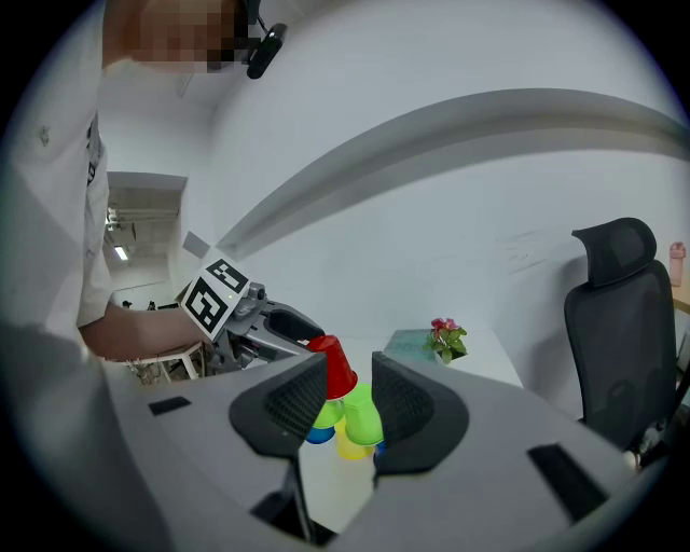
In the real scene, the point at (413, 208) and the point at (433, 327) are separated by 39.4 cm, point to point.
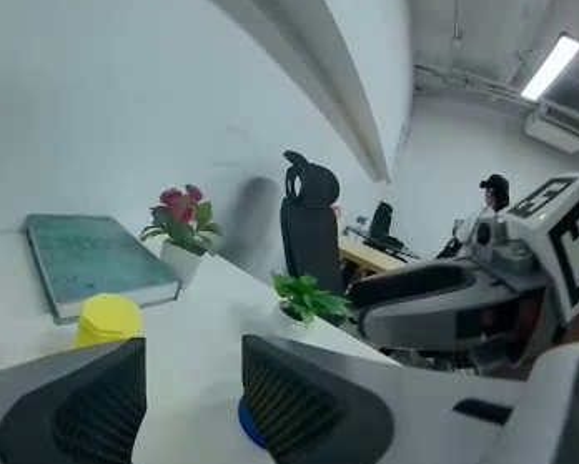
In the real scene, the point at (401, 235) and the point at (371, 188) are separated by 124.9 cm, point to point.
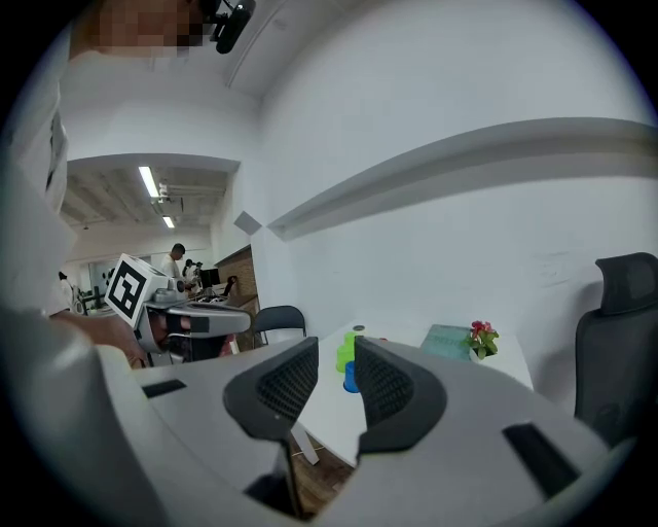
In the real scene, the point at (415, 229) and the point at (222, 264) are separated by 481.6 cm, point to point.
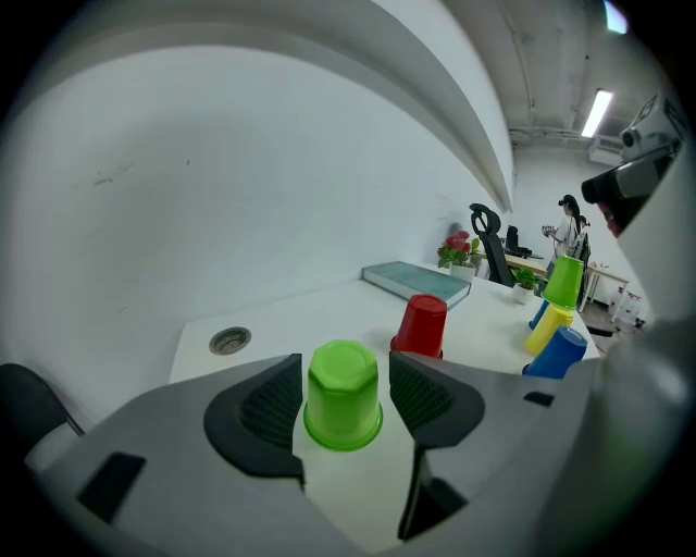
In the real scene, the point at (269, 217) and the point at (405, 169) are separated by 45.4 cm, point to point.
